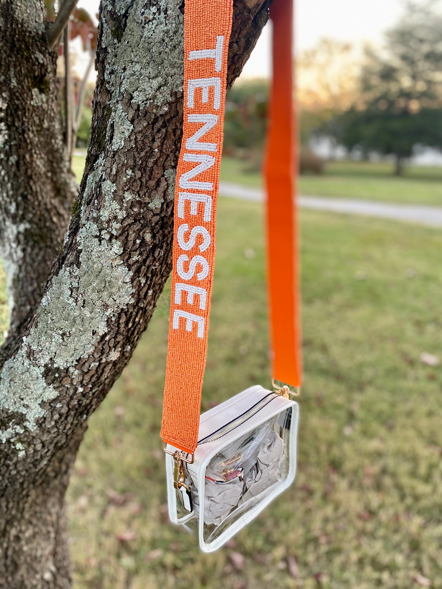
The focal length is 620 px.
is the gold swivel clasp at 180,468 further away than 500 millimeters from cam
a) Yes b) No
Answer: a
What depth does the camera see the clear vinyl purse at 233,465 at?
a) 445 millimeters b) 781 millimeters
Answer: b
Estimate depth: the zipper.
a) 1533 millimeters b) 775 millimeters
Answer: b
